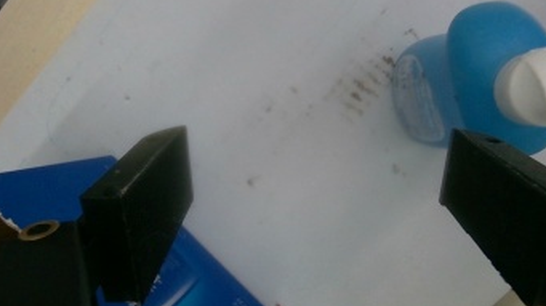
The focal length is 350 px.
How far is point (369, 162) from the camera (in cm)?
34.1
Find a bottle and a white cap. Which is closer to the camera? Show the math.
Bottle: at (485, 79), depth ≈ 16.5 cm
White cap: at (541, 96), depth ≈ 13.8 cm
Comparison: 13.8 < 16.5
Closer to the camera: white cap
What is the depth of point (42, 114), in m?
0.374
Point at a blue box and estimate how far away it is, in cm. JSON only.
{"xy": [197, 298], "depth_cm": 30.3}
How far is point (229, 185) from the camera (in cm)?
35.8
